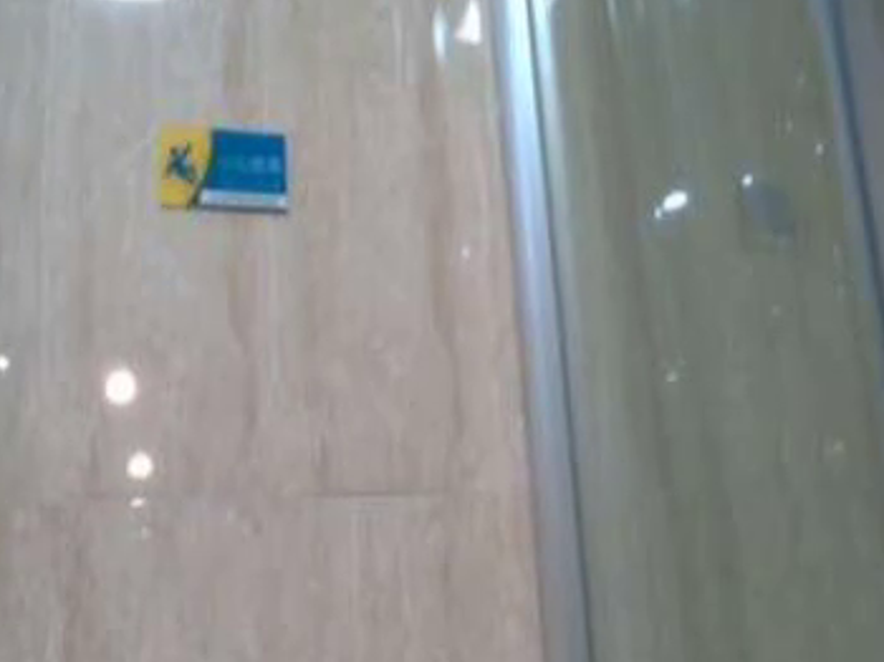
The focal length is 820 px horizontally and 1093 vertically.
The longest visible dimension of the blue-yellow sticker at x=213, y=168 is 12 centimeters.
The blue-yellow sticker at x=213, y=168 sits 75 centimeters from the camera.
